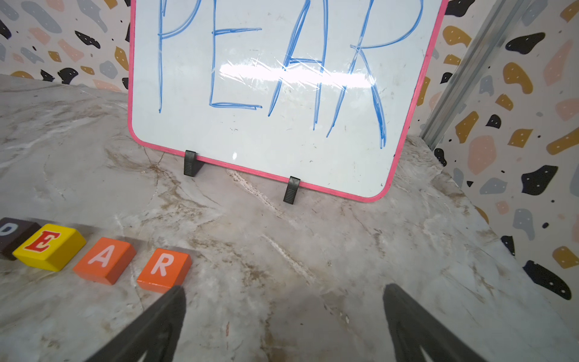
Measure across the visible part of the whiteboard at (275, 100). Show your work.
Actual span: about 35.3 cm
Edges: (129, 100), (416, 100)
Apparent span = 416 - 129 = 287 px
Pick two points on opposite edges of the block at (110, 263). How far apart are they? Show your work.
Actual span: about 3.3 cm
Edges: (90, 249), (122, 272)
Apparent span = sqrt((122 - 90)^2 + (272 - 249)^2) = 39 px
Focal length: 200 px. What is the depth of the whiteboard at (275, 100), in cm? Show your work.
Depth = focal length * actual span / apparent span = 200 * 35.3 / 287 = 24.6 cm
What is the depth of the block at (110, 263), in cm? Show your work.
Depth = focal length * actual span / apparent span = 200 * 3.3 / 39 = 16.9 cm
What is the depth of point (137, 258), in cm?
19.2
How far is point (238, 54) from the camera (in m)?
0.241
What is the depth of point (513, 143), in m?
0.310
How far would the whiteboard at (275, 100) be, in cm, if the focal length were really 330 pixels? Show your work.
Depth = focal length * actual span / apparent span = 330 * 35.3 / 287 = 40.6 cm
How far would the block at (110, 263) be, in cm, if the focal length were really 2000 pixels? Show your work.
Depth = focal length * actual span / apparent span = 2000 * 3.3 / 39 = 169.2 cm
